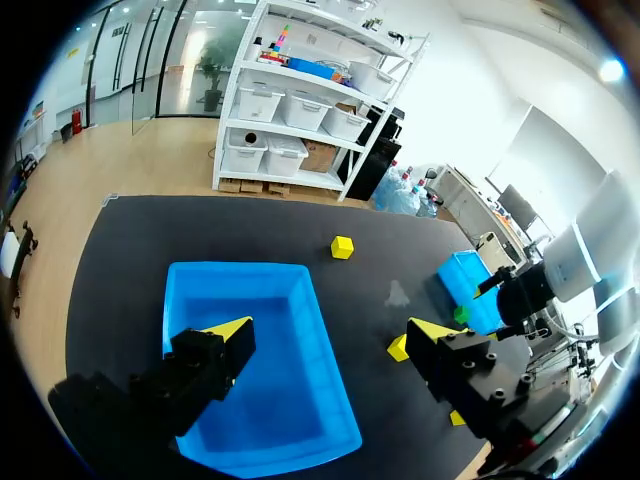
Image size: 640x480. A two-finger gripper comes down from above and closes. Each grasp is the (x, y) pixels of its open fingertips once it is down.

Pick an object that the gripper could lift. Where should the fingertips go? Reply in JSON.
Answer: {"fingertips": [[322, 239], [357, 261]]}

